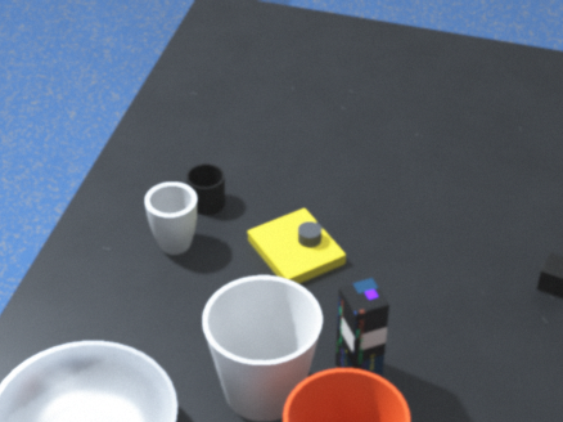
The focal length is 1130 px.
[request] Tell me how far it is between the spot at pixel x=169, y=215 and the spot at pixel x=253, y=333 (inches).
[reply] 6 inches
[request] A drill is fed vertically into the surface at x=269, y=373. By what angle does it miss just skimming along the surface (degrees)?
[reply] 9°
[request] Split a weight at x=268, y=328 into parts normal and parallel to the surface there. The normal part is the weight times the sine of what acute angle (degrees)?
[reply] 9°
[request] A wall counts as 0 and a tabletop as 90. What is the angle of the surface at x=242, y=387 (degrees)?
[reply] 9°
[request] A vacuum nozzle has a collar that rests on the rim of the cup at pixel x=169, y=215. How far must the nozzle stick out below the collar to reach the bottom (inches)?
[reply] 2 inches
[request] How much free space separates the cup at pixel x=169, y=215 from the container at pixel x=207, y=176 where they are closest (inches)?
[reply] 1 inch
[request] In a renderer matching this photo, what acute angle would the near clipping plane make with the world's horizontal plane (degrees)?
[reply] 48°
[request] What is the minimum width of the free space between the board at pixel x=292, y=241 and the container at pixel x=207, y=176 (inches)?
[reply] 2 inches
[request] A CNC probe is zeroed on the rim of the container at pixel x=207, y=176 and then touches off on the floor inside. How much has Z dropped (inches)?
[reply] 1 inch
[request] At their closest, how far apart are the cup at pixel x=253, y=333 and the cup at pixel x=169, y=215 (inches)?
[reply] 5 inches
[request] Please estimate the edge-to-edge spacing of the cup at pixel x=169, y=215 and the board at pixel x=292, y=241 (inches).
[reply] 2 inches
